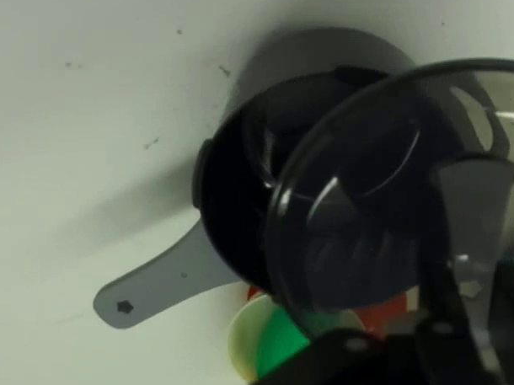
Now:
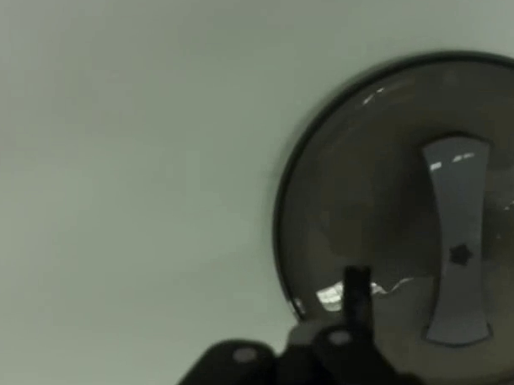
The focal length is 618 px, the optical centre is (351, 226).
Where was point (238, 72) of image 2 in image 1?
out of view
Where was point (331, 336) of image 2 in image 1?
on the gripper
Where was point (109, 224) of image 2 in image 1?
out of view
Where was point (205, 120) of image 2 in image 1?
out of view
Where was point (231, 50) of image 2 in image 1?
out of view
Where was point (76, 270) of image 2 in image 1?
out of view
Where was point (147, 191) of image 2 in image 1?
out of view
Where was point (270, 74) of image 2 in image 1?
out of view
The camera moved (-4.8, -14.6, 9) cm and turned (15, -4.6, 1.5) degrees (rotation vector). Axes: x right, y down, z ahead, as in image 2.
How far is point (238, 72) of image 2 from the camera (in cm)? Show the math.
In image 1: out of view, so can't triangulate
Depth ≈ 18.4 cm
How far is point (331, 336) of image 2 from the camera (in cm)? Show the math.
In image 1: it moves with the camera, so can't triangulate
Depth ≈ 12.4 cm
